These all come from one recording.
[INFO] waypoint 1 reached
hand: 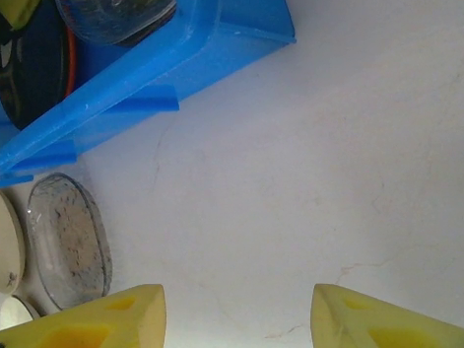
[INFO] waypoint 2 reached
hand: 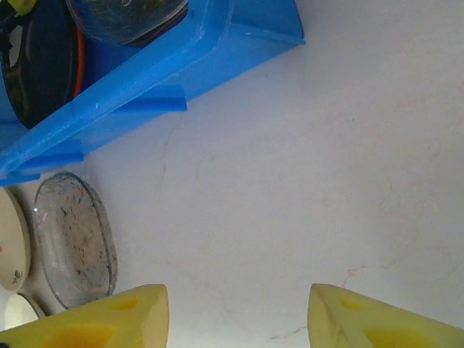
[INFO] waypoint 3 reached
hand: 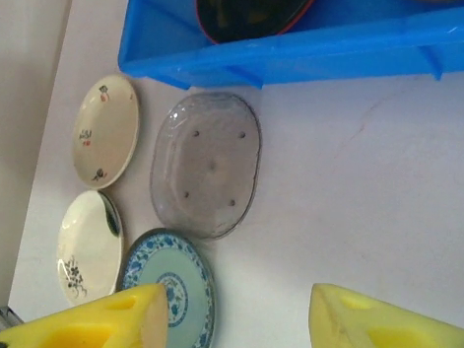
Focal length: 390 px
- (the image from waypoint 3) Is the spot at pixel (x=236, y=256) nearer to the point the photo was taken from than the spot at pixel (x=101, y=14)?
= yes
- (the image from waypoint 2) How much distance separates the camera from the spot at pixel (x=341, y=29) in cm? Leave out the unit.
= 20.4
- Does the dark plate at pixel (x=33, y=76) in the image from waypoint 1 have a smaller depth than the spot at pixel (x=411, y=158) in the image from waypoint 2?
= no
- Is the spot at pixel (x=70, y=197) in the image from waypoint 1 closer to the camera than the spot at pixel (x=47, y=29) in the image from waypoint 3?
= yes
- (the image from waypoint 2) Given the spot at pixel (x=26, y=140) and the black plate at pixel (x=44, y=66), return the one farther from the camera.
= black plate at pixel (x=44, y=66)
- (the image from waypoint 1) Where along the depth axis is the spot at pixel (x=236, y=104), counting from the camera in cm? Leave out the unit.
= 25.1
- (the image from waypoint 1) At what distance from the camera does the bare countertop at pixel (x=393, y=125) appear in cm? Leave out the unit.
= 19.2
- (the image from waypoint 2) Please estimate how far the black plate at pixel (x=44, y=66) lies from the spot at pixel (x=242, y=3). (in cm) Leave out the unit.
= 27.5
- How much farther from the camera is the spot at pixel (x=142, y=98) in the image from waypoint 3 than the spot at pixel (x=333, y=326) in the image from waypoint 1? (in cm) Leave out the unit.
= 41.1
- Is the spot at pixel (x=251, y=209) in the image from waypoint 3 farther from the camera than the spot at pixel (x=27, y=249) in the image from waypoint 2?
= no
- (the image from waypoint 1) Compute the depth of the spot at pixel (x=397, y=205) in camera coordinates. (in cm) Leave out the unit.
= 19.7
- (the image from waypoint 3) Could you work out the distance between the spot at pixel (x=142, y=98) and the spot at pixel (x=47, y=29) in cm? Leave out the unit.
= 34.9
